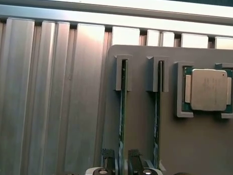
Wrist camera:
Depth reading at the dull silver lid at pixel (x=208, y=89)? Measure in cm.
Maybe 20.6 centimeters.
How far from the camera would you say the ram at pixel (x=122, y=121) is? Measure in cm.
Depth: 20.3 centimeters.
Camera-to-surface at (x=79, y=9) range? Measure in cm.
Close to 22.5 centimeters.
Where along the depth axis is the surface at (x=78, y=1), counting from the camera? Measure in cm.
I'd estimate 22.2 centimeters.
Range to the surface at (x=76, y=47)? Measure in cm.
The surface at (x=76, y=47) sits about 22.4 centimeters away.
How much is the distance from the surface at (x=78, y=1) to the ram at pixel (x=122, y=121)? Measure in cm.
Around 14.4 centimeters, point to point.
